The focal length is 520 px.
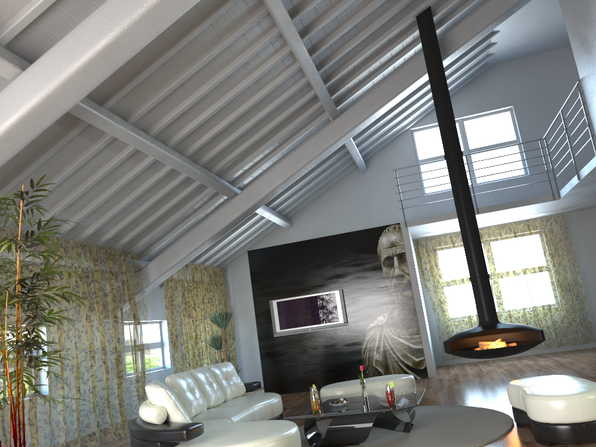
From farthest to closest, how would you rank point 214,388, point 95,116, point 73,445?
point 73,445, point 214,388, point 95,116

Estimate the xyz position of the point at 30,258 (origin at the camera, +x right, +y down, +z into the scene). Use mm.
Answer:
(-4919, 637, 9493)

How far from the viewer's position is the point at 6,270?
4.03 metres

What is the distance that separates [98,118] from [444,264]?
11.5 m

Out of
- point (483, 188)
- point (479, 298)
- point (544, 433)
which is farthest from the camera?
point (483, 188)

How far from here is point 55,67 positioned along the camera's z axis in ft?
12.6

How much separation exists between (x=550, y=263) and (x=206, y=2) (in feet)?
44.1

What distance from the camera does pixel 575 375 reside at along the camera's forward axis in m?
6.57

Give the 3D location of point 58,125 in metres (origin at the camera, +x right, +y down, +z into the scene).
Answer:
(-2.32, -0.95, 5.00)

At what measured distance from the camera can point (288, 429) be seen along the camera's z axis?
11.9ft

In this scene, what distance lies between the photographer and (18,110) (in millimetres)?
3851

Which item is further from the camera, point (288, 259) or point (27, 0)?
point (288, 259)

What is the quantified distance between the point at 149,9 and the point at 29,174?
257 cm

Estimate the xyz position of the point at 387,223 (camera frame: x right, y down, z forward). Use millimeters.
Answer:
(1845, -6, 10661)

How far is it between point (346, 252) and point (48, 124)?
19.3 ft

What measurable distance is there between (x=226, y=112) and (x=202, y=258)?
4.33 m

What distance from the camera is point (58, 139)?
512 centimetres

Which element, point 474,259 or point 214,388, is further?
point 474,259

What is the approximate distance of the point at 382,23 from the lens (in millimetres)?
6773

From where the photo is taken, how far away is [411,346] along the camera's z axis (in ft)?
28.1

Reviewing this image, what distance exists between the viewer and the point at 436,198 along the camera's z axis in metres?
10.5

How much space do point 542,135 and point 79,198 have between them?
28.0ft

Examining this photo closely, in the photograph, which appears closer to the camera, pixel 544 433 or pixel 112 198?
pixel 544 433
